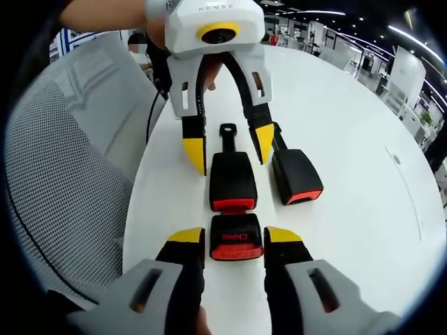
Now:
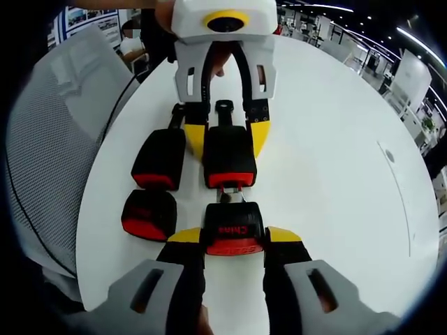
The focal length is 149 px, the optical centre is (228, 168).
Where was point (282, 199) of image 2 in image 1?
[332, 207]
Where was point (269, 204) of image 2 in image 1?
[325, 213]
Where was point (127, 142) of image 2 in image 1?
[177, 164]
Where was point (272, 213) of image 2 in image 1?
[328, 219]
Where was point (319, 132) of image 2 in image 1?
[344, 149]
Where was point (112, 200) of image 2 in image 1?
[176, 228]
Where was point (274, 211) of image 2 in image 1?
[329, 217]
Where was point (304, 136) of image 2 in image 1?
[336, 153]
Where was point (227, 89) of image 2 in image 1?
hidden
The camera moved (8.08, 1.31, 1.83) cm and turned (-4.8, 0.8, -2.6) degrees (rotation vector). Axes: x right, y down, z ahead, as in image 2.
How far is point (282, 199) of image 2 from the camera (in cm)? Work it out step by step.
Match in image 1: (332, 207)
Lens distortion: too large to triangulate
Depth ≈ 15.5 cm
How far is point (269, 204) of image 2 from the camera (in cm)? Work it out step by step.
Match in image 1: (325, 213)
Lens distortion: too large to triangulate
Depth ≈ 15.1 cm
